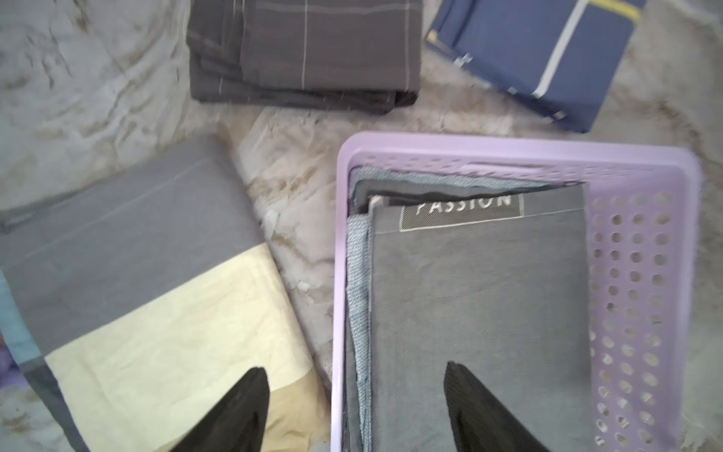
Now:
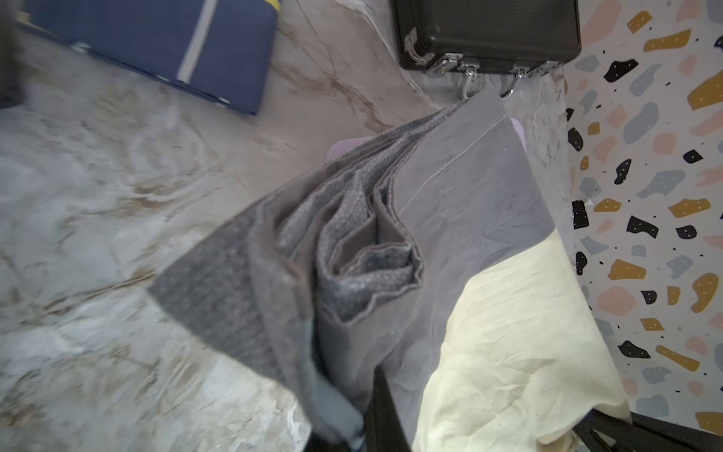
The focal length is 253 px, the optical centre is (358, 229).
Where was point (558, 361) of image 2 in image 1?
out of view
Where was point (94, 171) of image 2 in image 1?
hidden
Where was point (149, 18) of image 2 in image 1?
[521, 35]
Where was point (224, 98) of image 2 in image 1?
[562, 114]
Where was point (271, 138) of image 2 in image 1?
hidden
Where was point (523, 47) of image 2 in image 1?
out of view
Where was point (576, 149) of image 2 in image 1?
out of view
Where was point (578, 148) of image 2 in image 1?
out of view
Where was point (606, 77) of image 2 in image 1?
out of view
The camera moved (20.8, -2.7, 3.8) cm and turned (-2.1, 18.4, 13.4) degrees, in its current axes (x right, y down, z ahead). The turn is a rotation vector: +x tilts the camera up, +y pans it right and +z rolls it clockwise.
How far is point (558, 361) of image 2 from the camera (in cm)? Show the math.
Same point in image 1: out of view, so can't triangulate
Depth by eye ≈ 19.7 cm
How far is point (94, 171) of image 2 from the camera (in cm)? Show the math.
Same point in image 1: hidden, so can't triangulate
Depth by eye ≈ 21.6 cm
